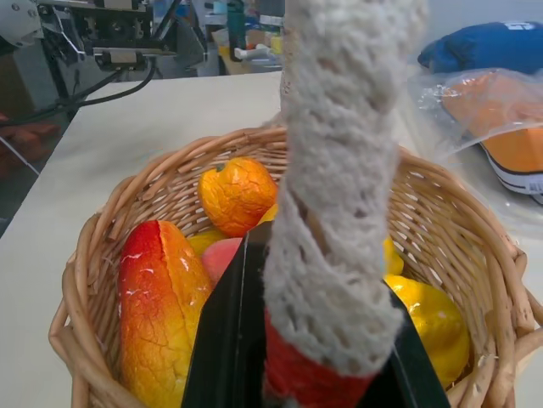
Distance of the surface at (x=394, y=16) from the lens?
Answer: 0.053 meters
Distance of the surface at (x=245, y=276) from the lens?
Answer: 0.071 meters
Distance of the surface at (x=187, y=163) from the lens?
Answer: 0.218 meters
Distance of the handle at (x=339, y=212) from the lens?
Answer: 0.054 meters
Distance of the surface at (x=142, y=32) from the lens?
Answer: 0.245 meters
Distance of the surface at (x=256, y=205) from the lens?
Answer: 0.210 meters
